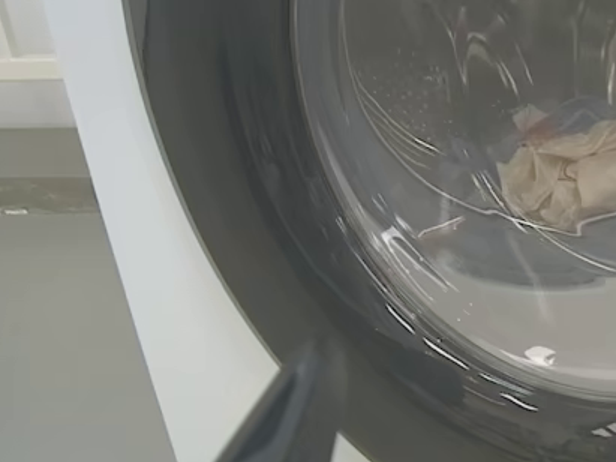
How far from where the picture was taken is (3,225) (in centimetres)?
132.2

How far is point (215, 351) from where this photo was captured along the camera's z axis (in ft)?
1.760

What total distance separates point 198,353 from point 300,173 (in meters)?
0.169

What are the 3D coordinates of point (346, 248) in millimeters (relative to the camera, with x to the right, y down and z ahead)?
(24, 11, 450)

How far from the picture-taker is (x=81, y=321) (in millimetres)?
1045

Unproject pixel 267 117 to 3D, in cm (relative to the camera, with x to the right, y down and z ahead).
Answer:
(-2.0, -6.2, 42.6)

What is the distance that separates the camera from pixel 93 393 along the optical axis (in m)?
0.918

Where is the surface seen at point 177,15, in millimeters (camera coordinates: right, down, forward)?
(-63, -108, 397)

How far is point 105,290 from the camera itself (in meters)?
1.096

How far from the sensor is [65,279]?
1.149 m

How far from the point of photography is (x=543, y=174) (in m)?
0.505

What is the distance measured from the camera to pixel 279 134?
0.430 meters

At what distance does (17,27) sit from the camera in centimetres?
123.3

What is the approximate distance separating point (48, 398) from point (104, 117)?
552 mm

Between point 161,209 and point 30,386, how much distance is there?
0.542m
